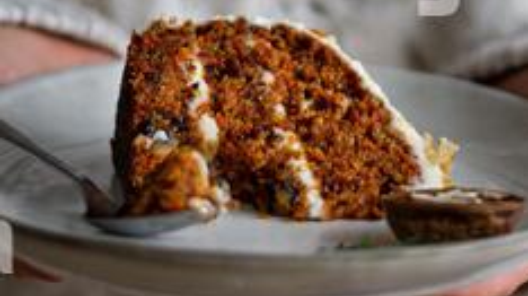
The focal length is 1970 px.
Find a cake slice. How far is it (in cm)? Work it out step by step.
Location: (262, 123)
Endpoints: (122, 100), (447, 159)
Span in the image = sqrt((447 - 122)^2 + (159 - 100)^2) = 330 px
Physical span ≈ 11.4 cm
Distance = focal length * physical span / span in the image = 1970 * 11.4 / 330 = 68.1 cm
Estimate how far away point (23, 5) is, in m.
0.706
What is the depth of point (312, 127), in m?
0.685
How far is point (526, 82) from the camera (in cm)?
71.4
